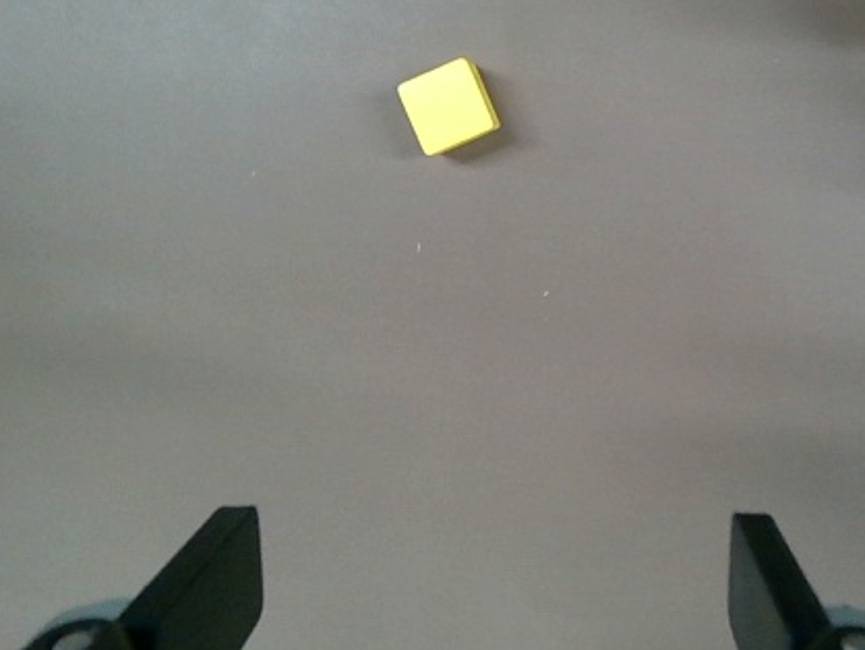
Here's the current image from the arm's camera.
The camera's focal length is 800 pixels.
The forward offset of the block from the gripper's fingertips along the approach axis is 36.8 cm.
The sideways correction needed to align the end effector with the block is 5.2 cm to the left.
